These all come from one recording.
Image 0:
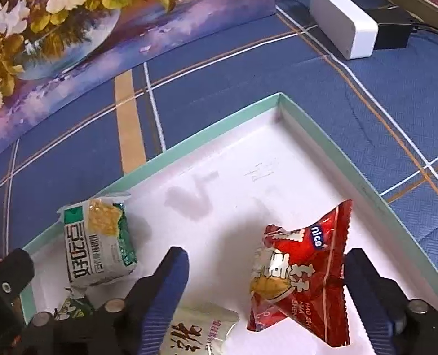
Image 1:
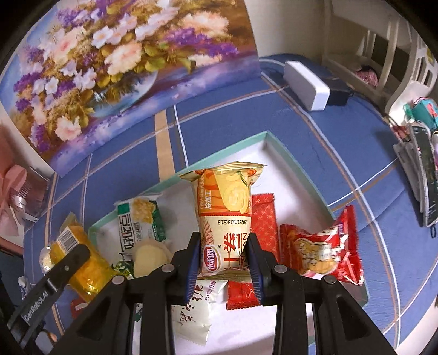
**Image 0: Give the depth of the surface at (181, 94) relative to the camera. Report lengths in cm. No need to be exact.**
29

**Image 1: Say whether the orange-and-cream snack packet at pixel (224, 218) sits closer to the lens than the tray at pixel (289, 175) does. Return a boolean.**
true

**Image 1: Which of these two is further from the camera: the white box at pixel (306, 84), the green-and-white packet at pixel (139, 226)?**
white box

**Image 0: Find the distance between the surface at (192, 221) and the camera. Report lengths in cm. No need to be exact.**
21

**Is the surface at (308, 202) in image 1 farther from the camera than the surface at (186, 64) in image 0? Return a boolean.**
false

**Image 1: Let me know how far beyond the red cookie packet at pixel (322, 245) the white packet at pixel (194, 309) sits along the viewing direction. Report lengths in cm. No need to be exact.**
3

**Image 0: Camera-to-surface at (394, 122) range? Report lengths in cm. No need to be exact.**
21

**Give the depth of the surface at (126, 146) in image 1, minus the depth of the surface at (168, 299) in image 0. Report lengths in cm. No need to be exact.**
20

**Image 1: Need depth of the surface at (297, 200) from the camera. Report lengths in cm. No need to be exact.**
18

